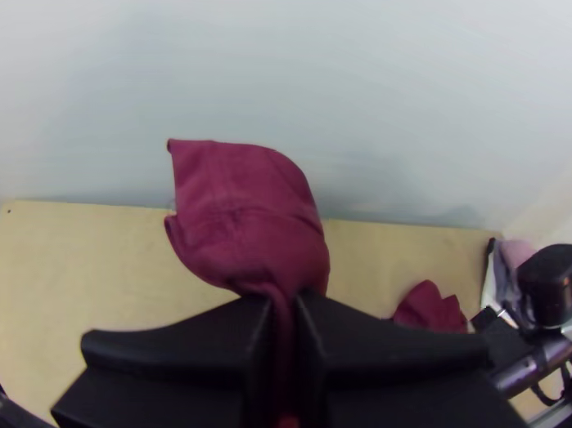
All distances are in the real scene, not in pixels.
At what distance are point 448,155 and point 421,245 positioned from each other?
18.8cm

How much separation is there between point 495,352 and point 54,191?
0.599 meters

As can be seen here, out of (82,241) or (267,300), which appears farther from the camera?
(82,241)

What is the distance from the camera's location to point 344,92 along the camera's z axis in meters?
0.331

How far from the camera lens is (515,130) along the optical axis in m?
0.432

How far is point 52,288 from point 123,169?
20.1 cm

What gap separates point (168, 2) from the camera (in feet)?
0.644

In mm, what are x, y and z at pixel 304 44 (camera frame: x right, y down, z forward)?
(21, -186, 268)

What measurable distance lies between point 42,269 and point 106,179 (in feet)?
0.557

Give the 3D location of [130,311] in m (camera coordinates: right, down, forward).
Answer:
(-0.198, 0.124, 0.305)

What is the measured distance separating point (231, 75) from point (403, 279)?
0.420 metres

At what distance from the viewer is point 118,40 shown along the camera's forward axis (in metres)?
0.211

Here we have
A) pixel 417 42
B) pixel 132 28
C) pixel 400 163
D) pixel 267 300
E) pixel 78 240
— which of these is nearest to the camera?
pixel 267 300

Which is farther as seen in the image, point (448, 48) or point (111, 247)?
point (111, 247)

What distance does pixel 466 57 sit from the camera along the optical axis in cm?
29.4

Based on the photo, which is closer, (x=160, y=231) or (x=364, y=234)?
(x=160, y=231)

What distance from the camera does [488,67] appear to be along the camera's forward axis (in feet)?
1.004

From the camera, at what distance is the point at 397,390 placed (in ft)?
0.123

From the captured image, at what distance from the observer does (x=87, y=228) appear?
346 millimetres

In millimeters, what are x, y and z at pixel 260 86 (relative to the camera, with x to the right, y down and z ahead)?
(-29, -149, 304)

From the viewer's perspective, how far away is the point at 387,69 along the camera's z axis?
0.308 meters

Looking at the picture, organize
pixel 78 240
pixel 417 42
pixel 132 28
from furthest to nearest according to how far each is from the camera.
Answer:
pixel 78 240 > pixel 417 42 > pixel 132 28

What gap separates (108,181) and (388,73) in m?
0.420
